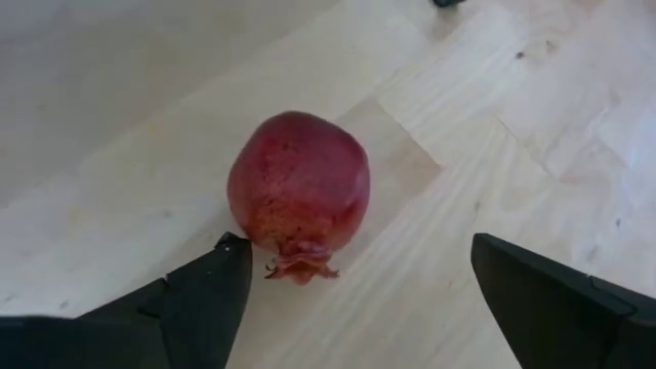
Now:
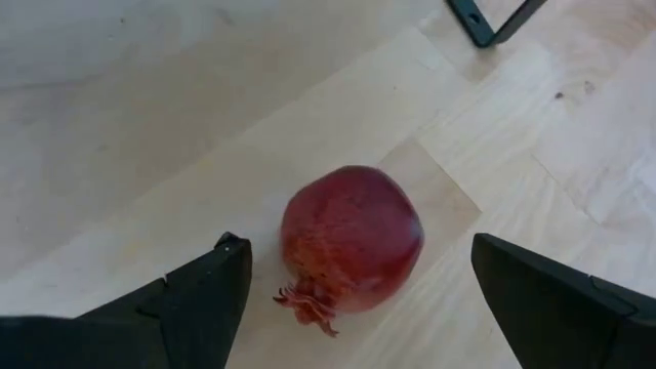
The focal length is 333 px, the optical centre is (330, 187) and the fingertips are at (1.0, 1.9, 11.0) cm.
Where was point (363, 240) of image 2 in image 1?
[310, 187]
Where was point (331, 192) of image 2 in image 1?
[274, 142]
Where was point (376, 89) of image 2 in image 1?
[334, 48]
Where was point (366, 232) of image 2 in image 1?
[313, 179]
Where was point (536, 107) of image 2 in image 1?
[498, 66]
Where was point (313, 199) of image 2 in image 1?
[257, 153]
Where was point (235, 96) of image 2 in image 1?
[182, 57]
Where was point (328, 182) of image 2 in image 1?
[268, 131]
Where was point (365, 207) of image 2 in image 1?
[312, 155]
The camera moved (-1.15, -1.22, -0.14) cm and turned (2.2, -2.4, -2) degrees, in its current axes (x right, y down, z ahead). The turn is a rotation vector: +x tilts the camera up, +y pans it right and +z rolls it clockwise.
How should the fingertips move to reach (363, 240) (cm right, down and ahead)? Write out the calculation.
Match in image 1: (310, 187)
Lens distortion: small
Without the rotation = (310, 187) rotated by (-2.2, 2.4, 2) degrees = (324, 199)
Shift in y = 199 − 240 = -41 px
Pixels from centre = 199 − 187 = 12 px
Depth = (focal length × move down − pixels from centre × move ahead) ÷ shift = (333 × (-1.22) − 12 × (-0.14)) ÷ (-41) = (-406.26 − (-1.68)) ÷ (-41) = -404.58 ÷ (-41) = 9.9 cm
Right of the camera = (x − centre x) × depth ÷ focal length = (363 − 330) × 9.9 ÷ 333 = 1.0 cm
Down from the camera = (y − centre y) × depth ÷ focal length = (240 − 187) × 9.9 ÷ 333 = 1.6 cm
From the fingertips = (right, down, depth) − fingertips = (1.0, 1.6, 9.9) − (1.0, 1.9, 11.0) = (0.0, -0.3, -1.1) cm
Is that point where the fingertips would close? yes
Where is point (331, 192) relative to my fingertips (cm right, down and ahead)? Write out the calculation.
Match in image 1: (274, 142)
Lens distortion: small
Without the rotation = (274, 142) rotated by (-2.2, 2.4, 2) degrees = (290, 154)
Shift in x = 290 − 331 = -41 px
Pixels from centre = 290 − 330 = -40 px
Depth = (focal length × move right − pixels from centre × move ahead) ÷ shift = (333 × (-1.15) − (-40) × (-0.14)) ÷ (-41) = (-382.95 − 5.6) ÷ (-41) = -388.55 ÷ (-41) = 9.5 cm
Right of the camera = (x − centre x) × depth ÷ focal length = (331 − 330) × 9.5 ÷ 333 = 0.0 cm
Down from the camera = (y − centre y) × depth ÷ focal length = (192 − 187) × 9.5 ÷ 333 = 0.1 cm
From the fingertips = (right, down, depth) − fingertips = (0.0, 0.1, 9.5) − (1.0, 1.9, 11.0) = (-1.0, -1.8, -1.5) cm
Is that point where the fingertips would close? no
